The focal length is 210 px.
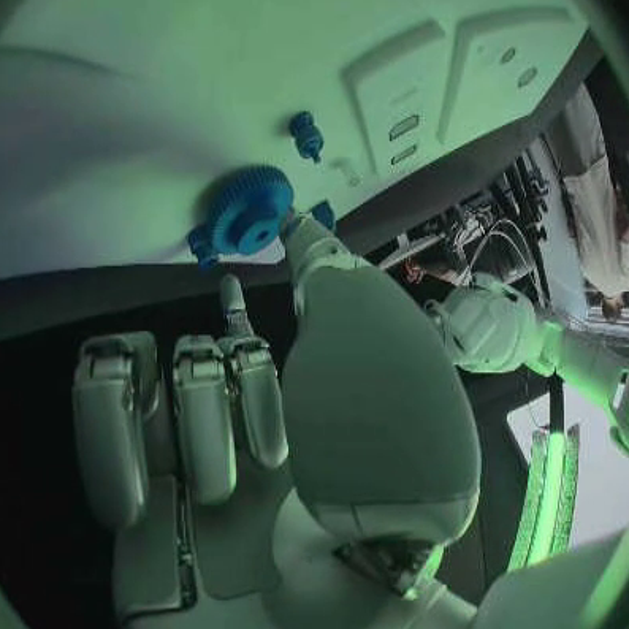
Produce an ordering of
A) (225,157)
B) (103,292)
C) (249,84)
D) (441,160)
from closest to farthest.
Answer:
(249,84) < (225,157) < (103,292) < (441,160)

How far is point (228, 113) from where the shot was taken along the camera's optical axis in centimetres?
6.9

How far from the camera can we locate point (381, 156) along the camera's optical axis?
140 mm

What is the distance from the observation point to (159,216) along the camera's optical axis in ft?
0.321

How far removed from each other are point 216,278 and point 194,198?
16.2cm

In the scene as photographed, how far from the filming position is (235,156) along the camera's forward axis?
0.093 metres

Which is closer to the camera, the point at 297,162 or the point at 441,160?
the point at 297,162

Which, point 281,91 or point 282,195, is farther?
point 282,195

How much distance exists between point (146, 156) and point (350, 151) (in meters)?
0.126

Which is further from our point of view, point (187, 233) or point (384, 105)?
point (187, 233)

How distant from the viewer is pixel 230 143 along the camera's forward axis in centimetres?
8.4

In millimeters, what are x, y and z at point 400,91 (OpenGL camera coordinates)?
(47, 94, -85)

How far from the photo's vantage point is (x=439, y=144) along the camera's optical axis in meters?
0.163

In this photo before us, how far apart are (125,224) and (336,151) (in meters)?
0.135

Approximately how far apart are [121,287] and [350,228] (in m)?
0.303

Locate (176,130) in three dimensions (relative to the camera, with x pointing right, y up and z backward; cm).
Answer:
(-5.4, 6.0, -6.2)

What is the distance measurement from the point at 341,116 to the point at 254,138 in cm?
4.9

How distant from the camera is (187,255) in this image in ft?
0.511

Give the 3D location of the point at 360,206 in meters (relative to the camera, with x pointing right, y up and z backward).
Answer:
(0.058, 0.106, -0.249)

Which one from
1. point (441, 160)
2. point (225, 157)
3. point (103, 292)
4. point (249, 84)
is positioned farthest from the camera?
point (441, 160)

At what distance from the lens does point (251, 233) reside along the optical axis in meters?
0.124

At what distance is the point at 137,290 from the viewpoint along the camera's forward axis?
162mm

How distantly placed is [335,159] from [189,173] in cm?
9.6
